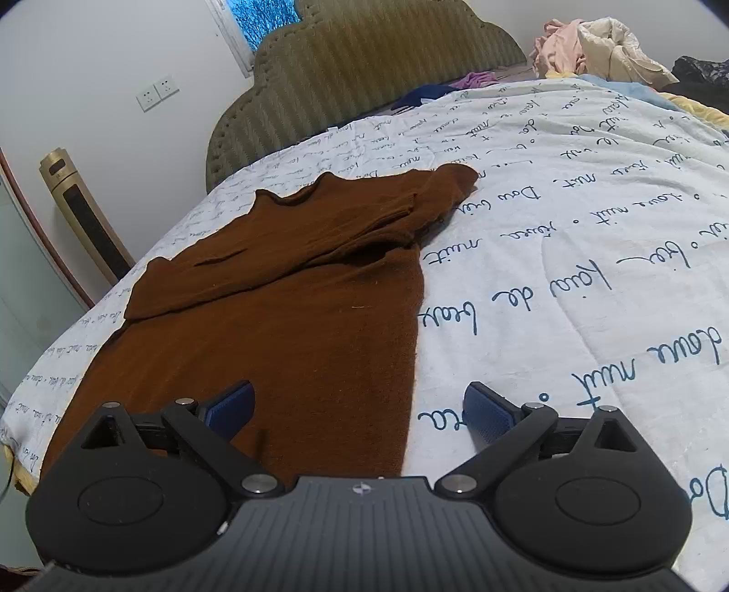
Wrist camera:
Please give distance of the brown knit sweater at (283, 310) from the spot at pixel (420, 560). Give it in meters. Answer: around 0.227 m
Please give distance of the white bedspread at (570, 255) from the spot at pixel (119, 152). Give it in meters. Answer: around 1.508 m
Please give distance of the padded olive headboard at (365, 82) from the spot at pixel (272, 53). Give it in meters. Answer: around 0.449 m
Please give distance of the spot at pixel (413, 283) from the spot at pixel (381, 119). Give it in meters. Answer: around 0.586 m
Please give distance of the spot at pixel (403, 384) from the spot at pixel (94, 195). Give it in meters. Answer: around 1.492 m
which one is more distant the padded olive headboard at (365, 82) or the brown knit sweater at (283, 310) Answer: the padded olive headboard
